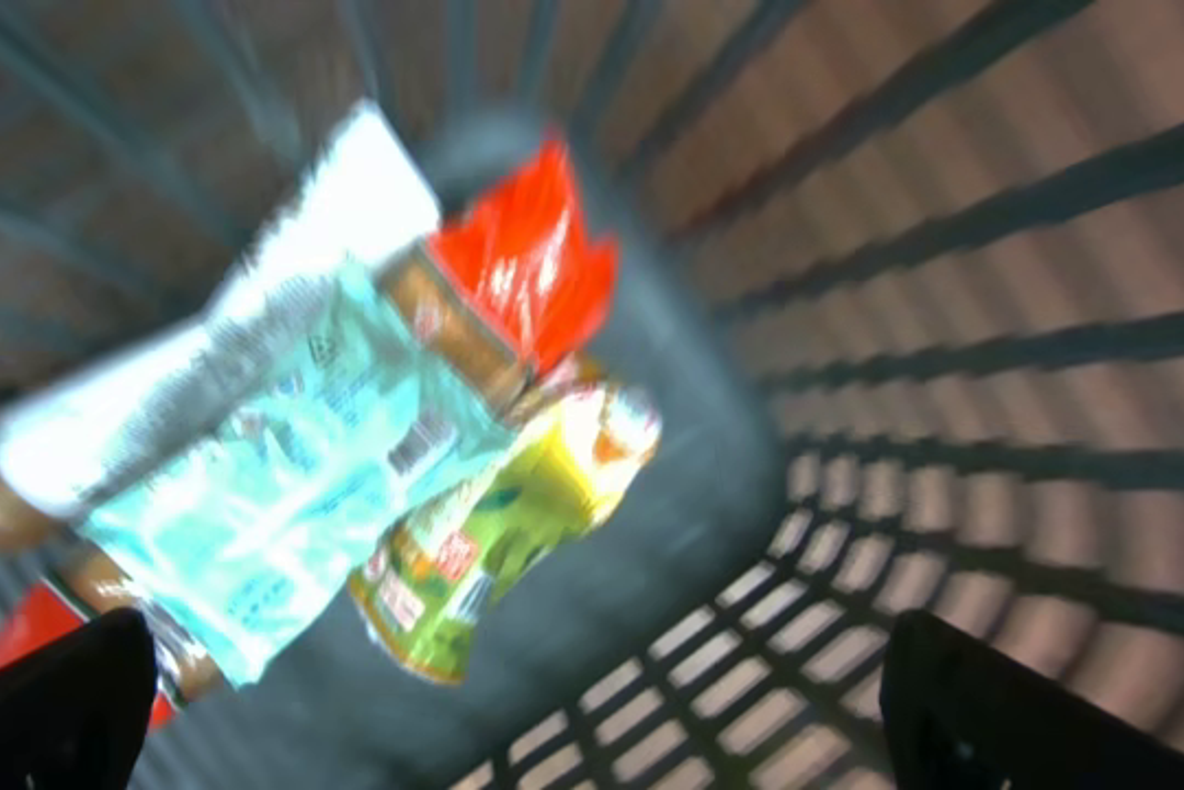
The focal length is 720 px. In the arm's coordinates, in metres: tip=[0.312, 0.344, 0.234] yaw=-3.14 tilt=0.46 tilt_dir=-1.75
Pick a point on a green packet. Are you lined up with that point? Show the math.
Green packet: at (457, 551)
Going straight down, the gripper lands at: (463, 490)
Error right in the image ≈ -0.002 m
Error up in the image ≈ -0.021 m
Image right, in the arm's axes = (cos(yaw), sin(yaw)) = (cos(-3.14), sin(-3.14)) = (-1.000, -0.002)
Image up, in the arm's axes = (-sin(yaw), cos(yaw)) = (0.002, -1.000)
Move = error right × image right + error up × image up = -0.002 × (-1.000, -0.002) + (-0.021) × (0.002, -1.000) = (0.002, 0.021) m
New position = tip + move = (0.312, 0.344) + (0.002, 0.021) = (0.314, 0.365) m
Distance to move = √(0.002² + 0.021²) = 0.021 m
Lined up (within 0.02 m)? 0.021 ≥ 0.02, so no
